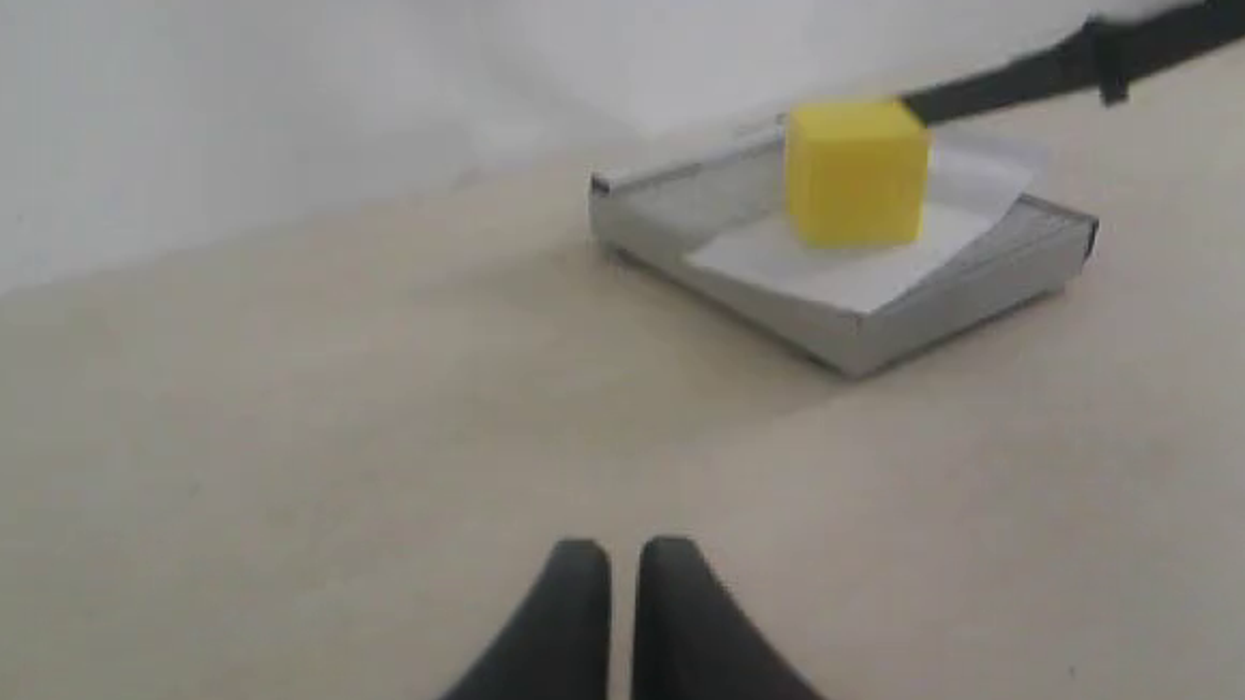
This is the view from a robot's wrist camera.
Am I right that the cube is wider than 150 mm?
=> Nope.
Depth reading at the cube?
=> 521 mm.
